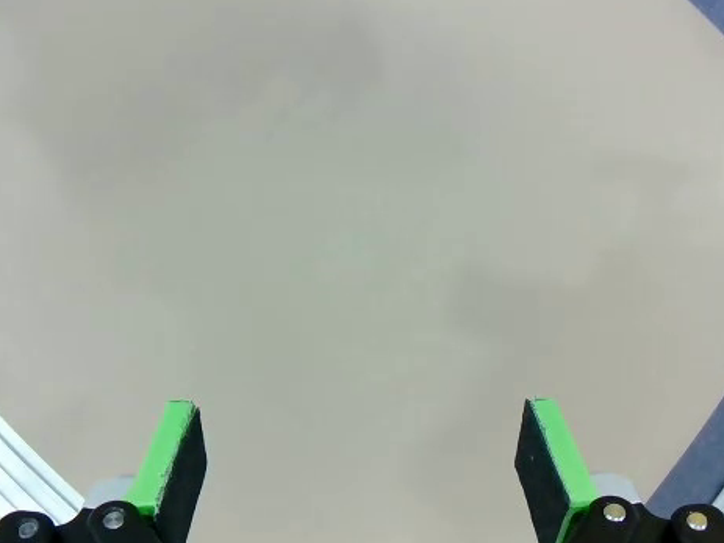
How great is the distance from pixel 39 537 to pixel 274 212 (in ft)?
0.987

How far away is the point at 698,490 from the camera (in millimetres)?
1270

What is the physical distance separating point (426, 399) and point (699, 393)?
21.8cm

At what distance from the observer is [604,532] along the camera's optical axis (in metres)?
0.086

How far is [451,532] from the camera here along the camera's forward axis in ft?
1.222

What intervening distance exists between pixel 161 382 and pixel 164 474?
284 mm

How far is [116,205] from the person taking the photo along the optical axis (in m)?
0.367

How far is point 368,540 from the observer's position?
37.1 cm

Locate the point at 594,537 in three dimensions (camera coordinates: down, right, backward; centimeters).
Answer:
(4.6, 4.0, -8.5)

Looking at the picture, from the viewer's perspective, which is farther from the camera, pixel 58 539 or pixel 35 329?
pixel 35 329

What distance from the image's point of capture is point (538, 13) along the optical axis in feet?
1.224

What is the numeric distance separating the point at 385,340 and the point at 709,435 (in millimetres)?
1335

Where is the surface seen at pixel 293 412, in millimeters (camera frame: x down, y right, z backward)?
(94, -46, -370)

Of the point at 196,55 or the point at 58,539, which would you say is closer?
the point at 58,539

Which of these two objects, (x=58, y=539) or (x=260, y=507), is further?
(x=260, y=507)

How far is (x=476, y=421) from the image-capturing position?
37.3 centimetres

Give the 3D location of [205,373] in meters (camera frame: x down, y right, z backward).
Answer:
(0.069, -0.105, -0.368)

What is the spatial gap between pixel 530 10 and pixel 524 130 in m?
0.094

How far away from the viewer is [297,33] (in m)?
0.369

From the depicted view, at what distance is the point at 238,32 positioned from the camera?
36.9cm

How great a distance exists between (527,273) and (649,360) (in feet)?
0.387
